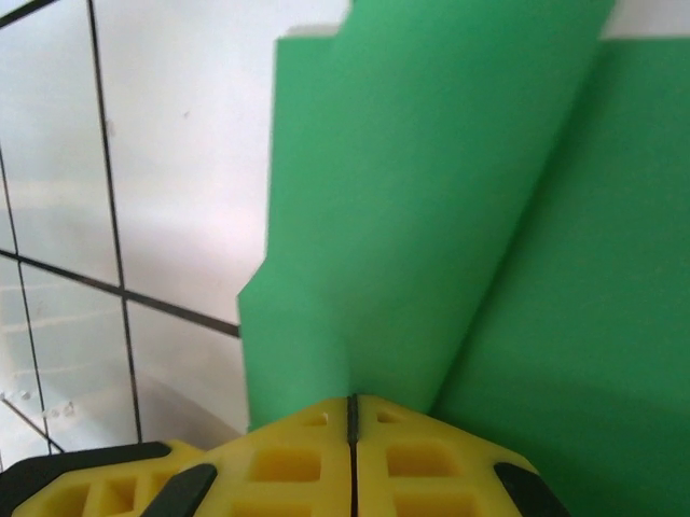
**Nearer to camera: the sheet at (431, 215), or the spot at pixel (199, 433)?**
Should be the sheet at (431, 215).

**When you look at this photo, can you tell me which of the two, the spot at pixel (102, 66) or the spot at pixel (37, 274), is positioned farther away from the camera that took it?**
The spot at pixel (37, 274) lies farther out.

**Let me know the depth of the spot at pixel (432, 169). A rough figure will do.**
Around 70 mm.

**Which is further off, the spot at pixel (423, 317) or the spot at pixel (280, 373)?**
The spot at pixel (280, 373) lies farther out.

**How far does the spot at pixel (110, 190) lie from the point of view of this shot? A rough figure will do.**
About 143 mm from the camera.

